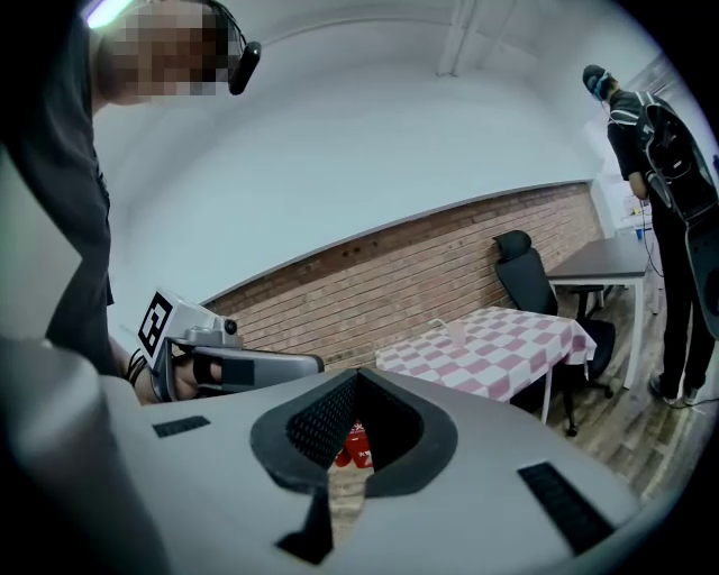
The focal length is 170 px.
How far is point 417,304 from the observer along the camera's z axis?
1.00 metres

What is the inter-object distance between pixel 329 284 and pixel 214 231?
89.6 cm

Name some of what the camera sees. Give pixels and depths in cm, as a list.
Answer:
- cup (456, 331): 67.5 cm

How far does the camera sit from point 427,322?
39.17 inches

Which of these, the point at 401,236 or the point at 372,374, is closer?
the point at 372,374

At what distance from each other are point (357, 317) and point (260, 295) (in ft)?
2.22

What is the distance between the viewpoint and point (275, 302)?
1052 mm

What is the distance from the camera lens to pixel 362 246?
1.02 meters

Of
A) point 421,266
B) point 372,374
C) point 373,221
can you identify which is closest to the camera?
point 372,374

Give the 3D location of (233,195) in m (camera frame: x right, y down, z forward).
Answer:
(-0.850, -0.609, 0.919)

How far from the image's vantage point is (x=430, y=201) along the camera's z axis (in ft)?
2.83

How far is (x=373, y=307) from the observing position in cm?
101.6

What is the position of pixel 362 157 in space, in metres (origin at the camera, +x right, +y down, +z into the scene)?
(0.023, -0.768, 0.879)

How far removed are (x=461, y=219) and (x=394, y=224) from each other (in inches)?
19.37

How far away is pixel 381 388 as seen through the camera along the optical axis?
0.08 m

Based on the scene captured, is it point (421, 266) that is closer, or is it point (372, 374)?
point (372, 374)

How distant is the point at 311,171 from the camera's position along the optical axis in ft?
2.93

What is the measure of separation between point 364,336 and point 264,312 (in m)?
0.68
